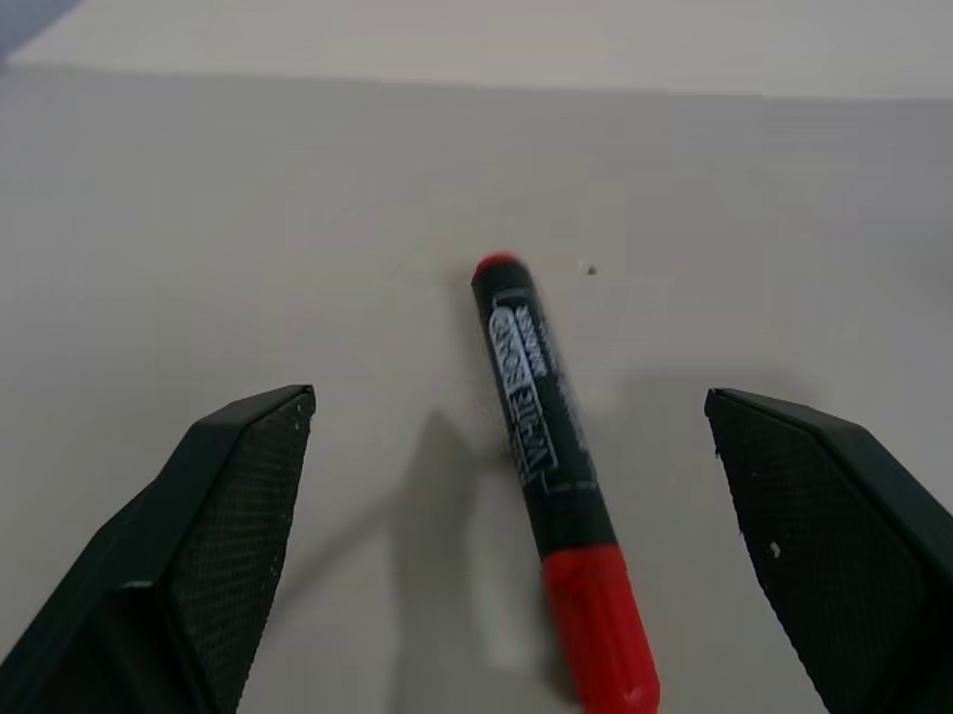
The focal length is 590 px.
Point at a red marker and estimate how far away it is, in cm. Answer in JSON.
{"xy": [603, 638], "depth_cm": 11.7}
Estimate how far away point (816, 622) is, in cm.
7.2
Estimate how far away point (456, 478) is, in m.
0.146
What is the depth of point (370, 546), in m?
0.138
